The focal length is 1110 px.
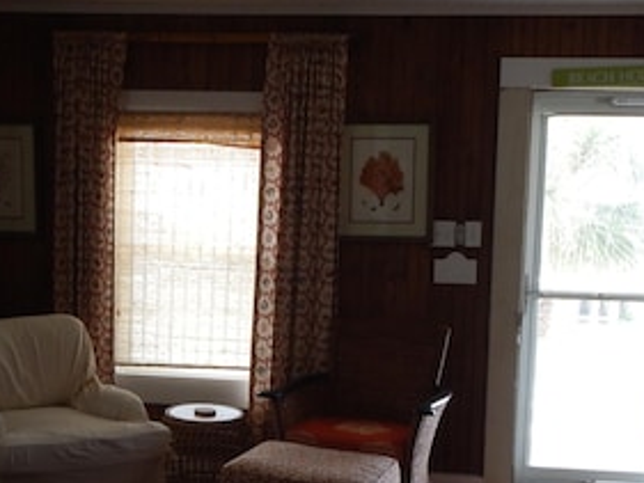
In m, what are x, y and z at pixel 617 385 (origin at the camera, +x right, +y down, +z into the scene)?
(1.52, 0.75, 5.85)

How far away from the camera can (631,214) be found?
19.0ft

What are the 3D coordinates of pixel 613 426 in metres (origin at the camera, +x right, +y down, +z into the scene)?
(1.50, 0.97, 5.87)

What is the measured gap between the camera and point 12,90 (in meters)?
5.81

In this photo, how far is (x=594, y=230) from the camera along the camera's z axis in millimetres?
5793

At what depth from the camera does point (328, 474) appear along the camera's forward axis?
438 centimetres

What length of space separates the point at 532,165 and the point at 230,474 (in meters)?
2.34

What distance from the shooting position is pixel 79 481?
4668 millimetres

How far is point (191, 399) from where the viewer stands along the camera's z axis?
18.8 ft

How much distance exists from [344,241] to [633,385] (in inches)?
65.7

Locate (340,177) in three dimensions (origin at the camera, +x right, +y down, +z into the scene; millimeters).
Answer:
(87, -319, 5663)

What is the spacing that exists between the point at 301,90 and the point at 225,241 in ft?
2.82

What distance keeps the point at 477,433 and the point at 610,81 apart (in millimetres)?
1862

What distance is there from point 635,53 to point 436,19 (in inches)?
38.2

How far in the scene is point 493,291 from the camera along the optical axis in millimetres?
5690

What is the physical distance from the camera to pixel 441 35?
5.67 meters

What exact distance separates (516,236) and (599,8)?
1152 millimetres

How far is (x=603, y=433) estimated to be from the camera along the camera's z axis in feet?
19.3
